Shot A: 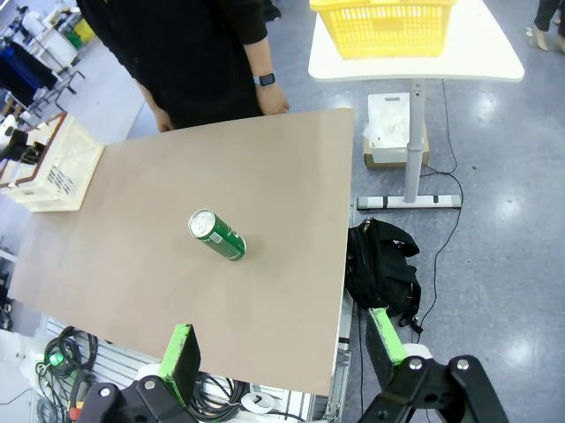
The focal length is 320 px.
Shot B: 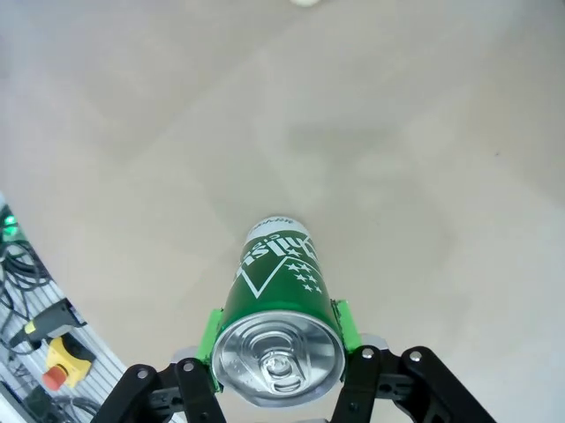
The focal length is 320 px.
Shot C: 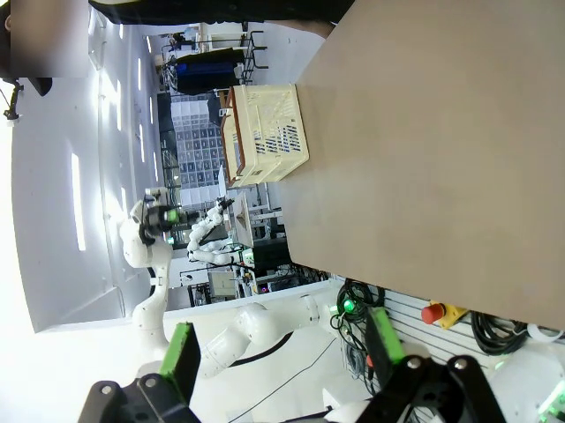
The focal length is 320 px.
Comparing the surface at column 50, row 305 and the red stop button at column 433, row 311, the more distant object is the surface at column 50, row 305.
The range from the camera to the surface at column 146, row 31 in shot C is 5.5 m.
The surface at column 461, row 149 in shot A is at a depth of 1.5 m.
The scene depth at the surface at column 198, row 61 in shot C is 4.7 m.
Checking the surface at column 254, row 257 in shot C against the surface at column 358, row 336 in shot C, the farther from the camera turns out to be the surface at column 254, row 257 in shot C.
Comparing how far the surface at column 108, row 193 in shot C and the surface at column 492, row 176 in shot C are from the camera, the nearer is the surface at column 492, row 176 in shot C.
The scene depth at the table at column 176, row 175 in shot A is 0.8 m.
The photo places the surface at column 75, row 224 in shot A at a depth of 0.9 m.
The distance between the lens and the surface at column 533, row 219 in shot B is 0.2 m.
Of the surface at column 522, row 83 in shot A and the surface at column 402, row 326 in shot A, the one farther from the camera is the surface at column 522, row 83 in shot A.
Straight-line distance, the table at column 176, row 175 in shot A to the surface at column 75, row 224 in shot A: 0.4 m.
